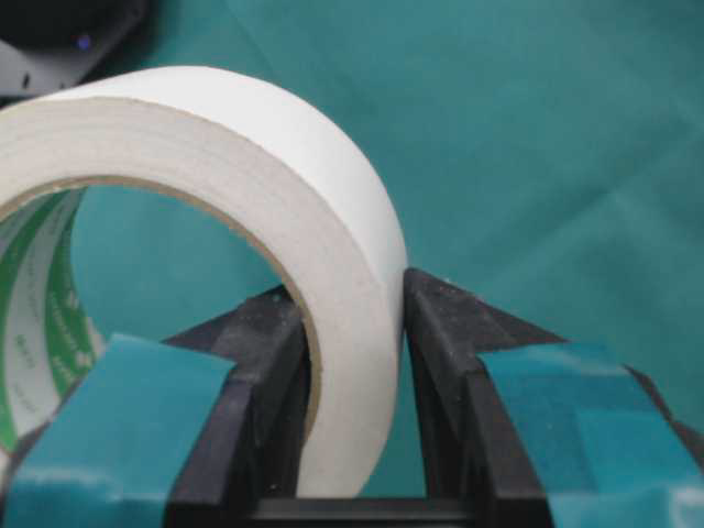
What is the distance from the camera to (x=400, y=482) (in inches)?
16.23

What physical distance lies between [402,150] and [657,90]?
15.4cm

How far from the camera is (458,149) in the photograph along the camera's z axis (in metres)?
0.440

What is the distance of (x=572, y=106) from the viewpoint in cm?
41.6

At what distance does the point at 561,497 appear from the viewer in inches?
2.48

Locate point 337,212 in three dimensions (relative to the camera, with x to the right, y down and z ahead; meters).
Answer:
(0.000, -0.007, 0.113)

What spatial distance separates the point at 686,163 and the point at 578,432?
0.363 meters

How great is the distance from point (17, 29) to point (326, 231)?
47.3 centimetres

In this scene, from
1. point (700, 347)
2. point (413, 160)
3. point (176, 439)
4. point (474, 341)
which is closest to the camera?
point (176, 439)

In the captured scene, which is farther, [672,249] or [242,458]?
[672,249]

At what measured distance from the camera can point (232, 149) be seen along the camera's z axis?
0.110 metres

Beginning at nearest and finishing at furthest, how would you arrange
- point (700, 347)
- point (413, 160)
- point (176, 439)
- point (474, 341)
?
point (176, 439)
point (474, 341)
point (700, 347)
point (413, 160)

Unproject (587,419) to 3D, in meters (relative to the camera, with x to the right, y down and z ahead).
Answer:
(0.026, 0.017, 0.074)

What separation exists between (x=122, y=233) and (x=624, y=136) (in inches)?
13.88

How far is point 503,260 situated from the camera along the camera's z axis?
418mm

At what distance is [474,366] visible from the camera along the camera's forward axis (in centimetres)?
8.9

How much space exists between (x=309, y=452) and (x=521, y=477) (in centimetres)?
7.4

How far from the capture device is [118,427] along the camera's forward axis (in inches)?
2.86

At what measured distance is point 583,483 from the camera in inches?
2.54

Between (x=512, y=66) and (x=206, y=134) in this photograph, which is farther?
(x=512, y=66)

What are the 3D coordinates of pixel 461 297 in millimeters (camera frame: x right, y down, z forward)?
(21, 7, 120)

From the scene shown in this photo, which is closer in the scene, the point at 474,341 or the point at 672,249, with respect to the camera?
the point at 474,341

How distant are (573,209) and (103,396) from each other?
36.8 centimetres
